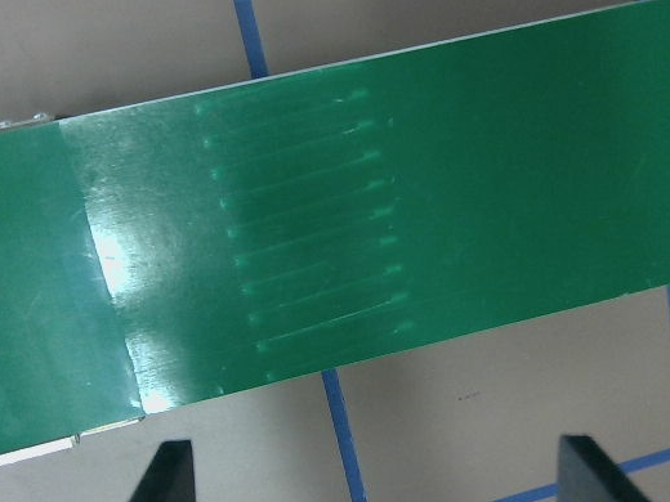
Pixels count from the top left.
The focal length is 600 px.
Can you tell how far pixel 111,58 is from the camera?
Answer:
About 33.2 cm
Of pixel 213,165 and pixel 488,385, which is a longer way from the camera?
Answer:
Pixel 488,385
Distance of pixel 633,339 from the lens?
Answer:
About 41.3 cm
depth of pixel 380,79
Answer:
About 28.9 cm
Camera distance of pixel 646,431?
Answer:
About 42.9 cm
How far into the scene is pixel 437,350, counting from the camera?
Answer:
About 39.4 cm
